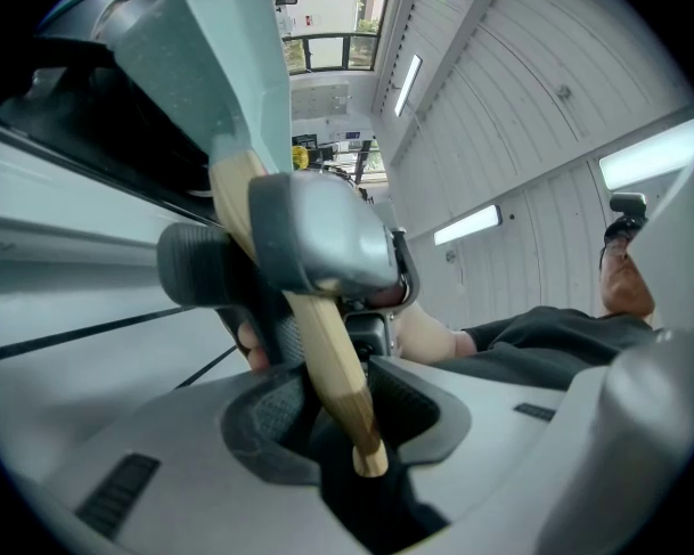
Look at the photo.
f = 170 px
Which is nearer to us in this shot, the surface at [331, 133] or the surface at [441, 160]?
surface at [441, 160]
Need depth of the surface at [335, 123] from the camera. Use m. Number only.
3.53
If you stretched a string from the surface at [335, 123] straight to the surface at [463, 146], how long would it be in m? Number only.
3.34
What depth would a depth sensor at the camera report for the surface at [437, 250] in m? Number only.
3.00
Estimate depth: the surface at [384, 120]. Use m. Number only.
3.29
